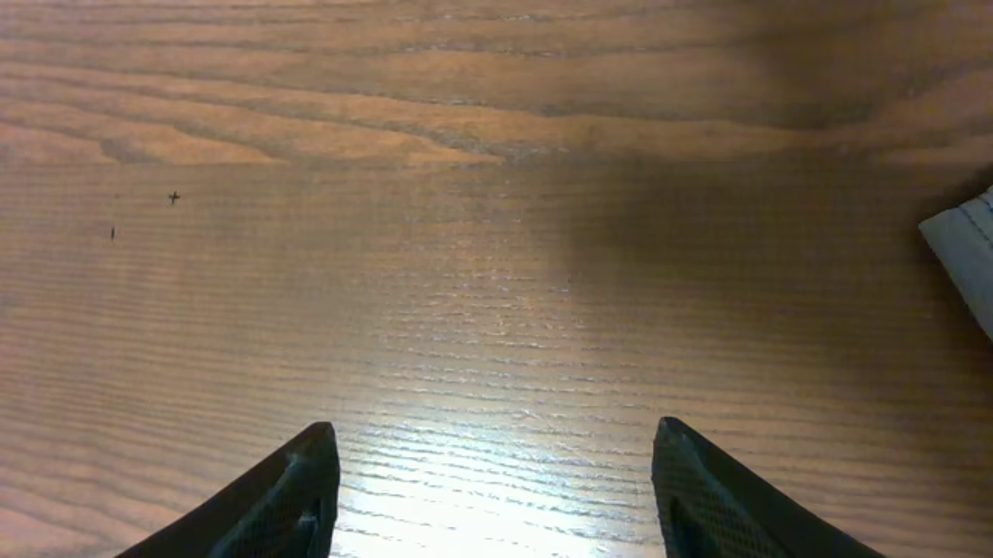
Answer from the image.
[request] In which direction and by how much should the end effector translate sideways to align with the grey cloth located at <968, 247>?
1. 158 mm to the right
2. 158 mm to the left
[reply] 1
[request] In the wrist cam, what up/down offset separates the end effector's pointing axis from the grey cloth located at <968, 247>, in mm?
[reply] 11 mm up
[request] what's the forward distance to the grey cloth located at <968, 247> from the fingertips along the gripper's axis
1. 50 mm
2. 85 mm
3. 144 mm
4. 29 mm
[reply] 2
